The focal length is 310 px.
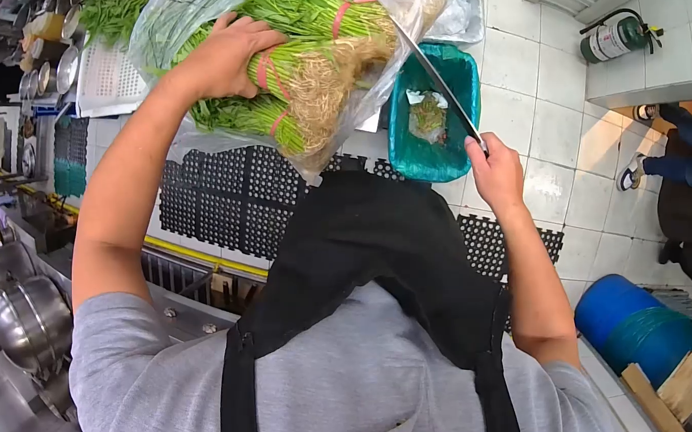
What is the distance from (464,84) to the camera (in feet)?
3.041

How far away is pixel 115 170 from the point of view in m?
0.284

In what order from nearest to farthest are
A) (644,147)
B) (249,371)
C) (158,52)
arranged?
(249,371) < (158,52) < (644,147)

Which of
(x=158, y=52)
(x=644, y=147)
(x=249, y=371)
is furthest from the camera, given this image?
(x=644, y=147)

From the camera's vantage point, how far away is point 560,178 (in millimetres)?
1314

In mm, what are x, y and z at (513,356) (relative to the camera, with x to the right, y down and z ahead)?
(152, 134, 238)

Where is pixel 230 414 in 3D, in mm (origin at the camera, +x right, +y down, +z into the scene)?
(-80, 137, 173)

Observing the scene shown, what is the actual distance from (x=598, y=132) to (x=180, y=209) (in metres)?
2.401

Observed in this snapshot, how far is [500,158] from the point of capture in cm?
44.9

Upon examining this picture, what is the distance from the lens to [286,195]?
60.75 inches

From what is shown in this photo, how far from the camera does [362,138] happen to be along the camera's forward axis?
147.4cm

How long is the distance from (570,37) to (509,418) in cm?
182.5

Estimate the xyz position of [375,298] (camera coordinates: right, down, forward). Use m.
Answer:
(0.028, 0.080, 0.295)

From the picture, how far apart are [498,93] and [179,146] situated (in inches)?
55.00

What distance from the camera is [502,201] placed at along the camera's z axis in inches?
17.77

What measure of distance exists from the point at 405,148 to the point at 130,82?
0.914m

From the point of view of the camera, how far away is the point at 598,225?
1.351 m

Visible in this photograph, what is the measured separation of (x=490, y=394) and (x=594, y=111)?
1.722m

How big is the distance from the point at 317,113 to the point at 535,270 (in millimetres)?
393

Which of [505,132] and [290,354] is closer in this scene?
[290,354]

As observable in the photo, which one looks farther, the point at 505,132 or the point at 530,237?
the point at 505,132

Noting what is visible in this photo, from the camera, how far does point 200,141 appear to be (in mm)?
520
